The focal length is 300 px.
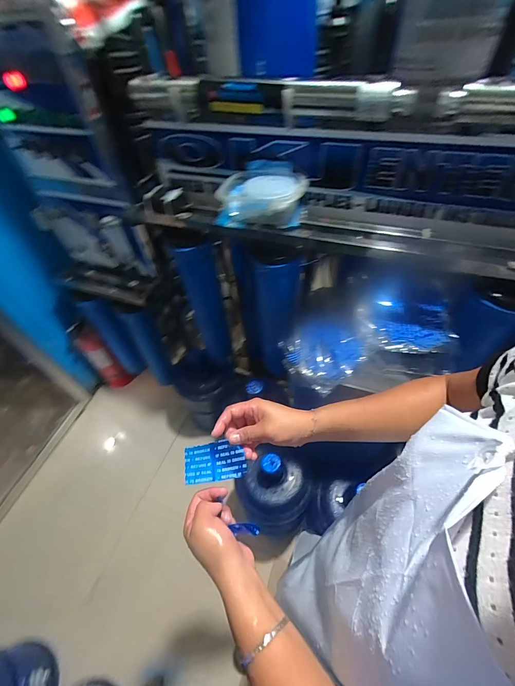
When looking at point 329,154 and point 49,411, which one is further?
point 49,411

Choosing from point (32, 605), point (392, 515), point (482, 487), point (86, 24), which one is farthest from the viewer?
point (32, 605)

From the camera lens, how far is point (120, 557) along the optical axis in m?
1.190

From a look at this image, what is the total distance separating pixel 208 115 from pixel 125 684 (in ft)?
5.281

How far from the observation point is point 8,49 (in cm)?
61.8

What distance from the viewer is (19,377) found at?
1.891 meters

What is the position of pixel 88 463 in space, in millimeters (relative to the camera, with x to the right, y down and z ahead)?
(-791, 563, 1411)

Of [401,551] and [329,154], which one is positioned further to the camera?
[329,154]

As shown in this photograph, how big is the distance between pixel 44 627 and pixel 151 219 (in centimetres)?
136.7

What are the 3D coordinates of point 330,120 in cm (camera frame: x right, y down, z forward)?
(13.7, -42.0, 56.9)

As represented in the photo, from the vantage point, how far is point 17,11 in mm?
591

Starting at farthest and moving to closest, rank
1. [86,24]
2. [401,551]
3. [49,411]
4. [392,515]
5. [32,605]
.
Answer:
1. [49,411]
2. [32,605]
3. [86,24]
4. [392,515]
5. [401,551]

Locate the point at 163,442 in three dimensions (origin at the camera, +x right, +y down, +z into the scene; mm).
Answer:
(-471, 502, 1517)

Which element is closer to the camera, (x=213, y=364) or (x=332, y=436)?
(x=332, y=436)

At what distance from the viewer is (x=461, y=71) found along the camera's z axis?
20.92 inches

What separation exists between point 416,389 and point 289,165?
52.3 centimetres

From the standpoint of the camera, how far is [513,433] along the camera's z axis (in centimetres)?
22.5

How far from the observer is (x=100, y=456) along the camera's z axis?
1.468 m

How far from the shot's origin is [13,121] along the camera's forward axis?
2.599 ft

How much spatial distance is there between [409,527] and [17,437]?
1942 mm

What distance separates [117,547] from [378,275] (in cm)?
138.2

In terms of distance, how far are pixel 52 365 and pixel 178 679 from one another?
1.253 meters

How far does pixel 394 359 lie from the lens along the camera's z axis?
695 mm
